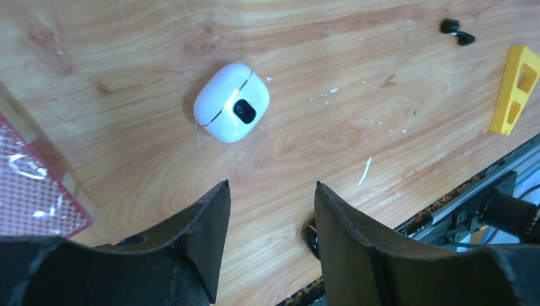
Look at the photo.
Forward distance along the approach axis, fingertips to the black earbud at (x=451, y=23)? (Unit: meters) About 0.226 meters.
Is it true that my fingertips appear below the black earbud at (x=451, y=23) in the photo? Yes.
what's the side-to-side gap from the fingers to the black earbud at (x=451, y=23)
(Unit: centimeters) Looks like 19.8 centimeters right.
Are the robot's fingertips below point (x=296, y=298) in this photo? No.
